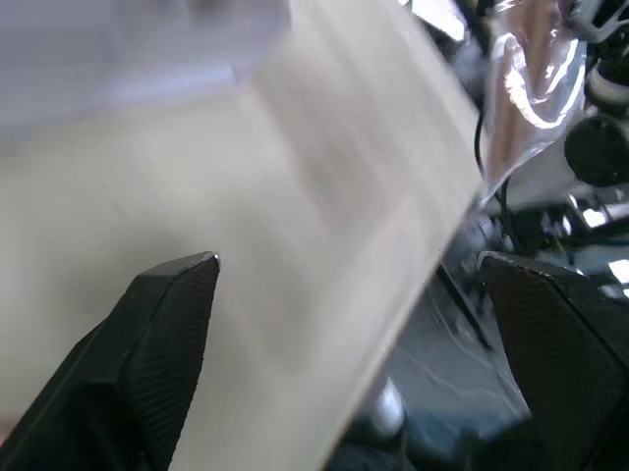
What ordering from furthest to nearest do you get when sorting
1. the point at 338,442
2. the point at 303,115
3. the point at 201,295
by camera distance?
1. the point at 303,115
2. the point at 338,442
3. the point at 201,295

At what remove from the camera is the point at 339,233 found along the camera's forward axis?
0.301 m

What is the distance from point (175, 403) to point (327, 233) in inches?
8.88

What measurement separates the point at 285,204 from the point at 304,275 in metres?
0.053

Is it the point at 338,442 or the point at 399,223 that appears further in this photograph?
the point at 399,223

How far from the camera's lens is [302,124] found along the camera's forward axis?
328 millimetres

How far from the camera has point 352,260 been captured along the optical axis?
29.8 cm

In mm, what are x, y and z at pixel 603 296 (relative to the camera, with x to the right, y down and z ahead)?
(52, 12, 68)

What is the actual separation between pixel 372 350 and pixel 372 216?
0.119m

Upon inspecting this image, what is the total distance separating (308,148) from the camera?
320 millimetres

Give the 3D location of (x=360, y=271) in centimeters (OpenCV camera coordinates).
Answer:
(3.6, 3.0, 29.9)

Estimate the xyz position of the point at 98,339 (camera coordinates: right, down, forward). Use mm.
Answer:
(-35, 17, 62)

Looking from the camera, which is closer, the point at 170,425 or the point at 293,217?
the point at 170,425

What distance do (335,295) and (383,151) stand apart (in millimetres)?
194

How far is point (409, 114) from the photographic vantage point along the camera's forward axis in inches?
19.44

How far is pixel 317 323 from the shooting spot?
0.249 meters

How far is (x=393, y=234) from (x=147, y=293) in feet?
0.980

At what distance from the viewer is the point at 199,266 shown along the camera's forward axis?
87mm

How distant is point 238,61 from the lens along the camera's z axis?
240 mm

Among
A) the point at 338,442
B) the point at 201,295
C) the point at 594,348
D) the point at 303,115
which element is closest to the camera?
the point at 594,348

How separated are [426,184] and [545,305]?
38.0cm

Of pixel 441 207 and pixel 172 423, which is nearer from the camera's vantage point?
pixel 172 423

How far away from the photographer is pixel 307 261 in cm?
26.5
